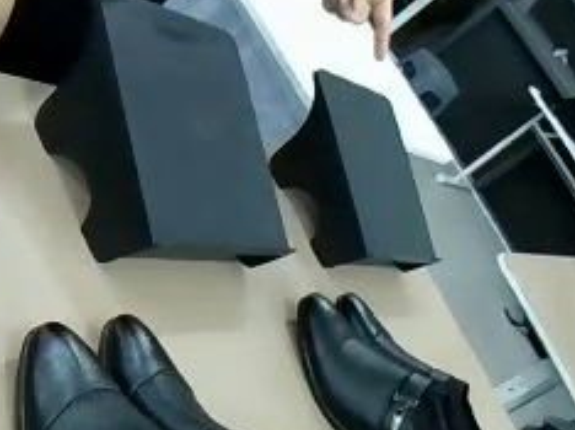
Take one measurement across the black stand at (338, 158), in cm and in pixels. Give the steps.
Actual size ~ 22.5 cm
Edges: (315, 89), (373, 264)
Size in pixels = sqrt((373 - 315)**2 + (264 - 89)**2) = 184 px
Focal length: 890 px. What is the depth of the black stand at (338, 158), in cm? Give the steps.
Distance = focal length * actual size / size in pixels = 890 * 22.5 / 184 = 108.8 cm
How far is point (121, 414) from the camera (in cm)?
57.9
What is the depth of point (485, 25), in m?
4.938
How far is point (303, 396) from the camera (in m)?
0.869
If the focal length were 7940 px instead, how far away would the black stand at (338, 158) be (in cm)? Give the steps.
Distance = focal length * actual size / size in pixels = 7940 * 22.5 / 184 = 970.9 cm
